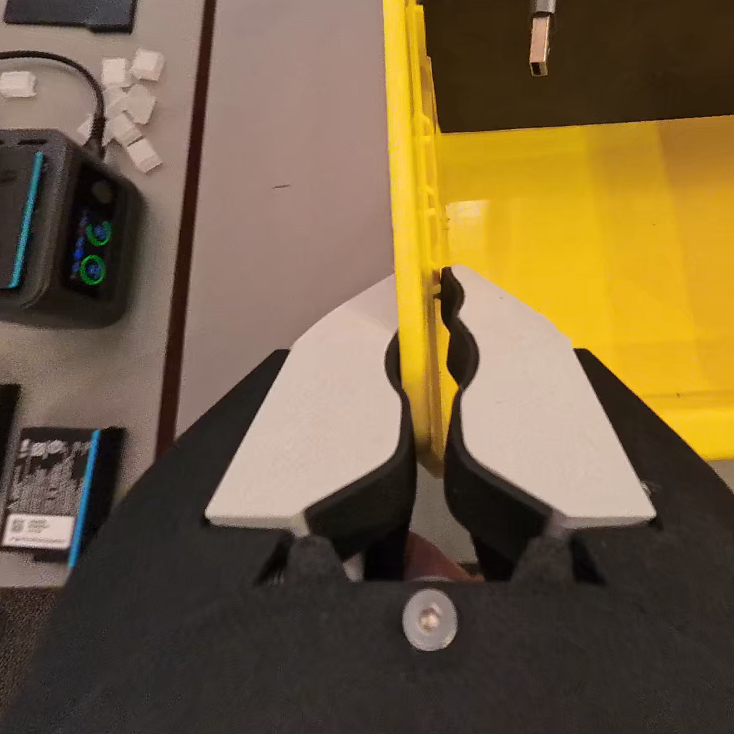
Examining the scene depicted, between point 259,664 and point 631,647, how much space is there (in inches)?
1.51

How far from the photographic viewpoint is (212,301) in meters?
0.216

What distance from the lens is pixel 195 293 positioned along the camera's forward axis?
217 millimetres

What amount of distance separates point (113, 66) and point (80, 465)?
20.2 centimetres

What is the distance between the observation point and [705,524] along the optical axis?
0.059m

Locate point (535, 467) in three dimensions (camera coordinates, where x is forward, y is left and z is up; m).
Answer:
(0.069, -0.027, -0.015)

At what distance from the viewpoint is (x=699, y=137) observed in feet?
0.568

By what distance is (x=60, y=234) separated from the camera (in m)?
0.192

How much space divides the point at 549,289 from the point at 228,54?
20.2 centimetres

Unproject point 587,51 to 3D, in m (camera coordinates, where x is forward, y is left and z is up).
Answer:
(0.138, -0.080, 0.114)

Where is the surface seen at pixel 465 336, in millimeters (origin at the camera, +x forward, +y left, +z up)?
(96, -22, 7)

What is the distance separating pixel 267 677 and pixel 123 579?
0.025 metres

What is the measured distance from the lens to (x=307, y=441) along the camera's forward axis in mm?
79

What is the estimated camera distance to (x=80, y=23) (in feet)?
0.821

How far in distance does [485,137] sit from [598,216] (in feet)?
0.211

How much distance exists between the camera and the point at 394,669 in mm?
50

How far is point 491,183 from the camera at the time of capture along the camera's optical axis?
0.625ft
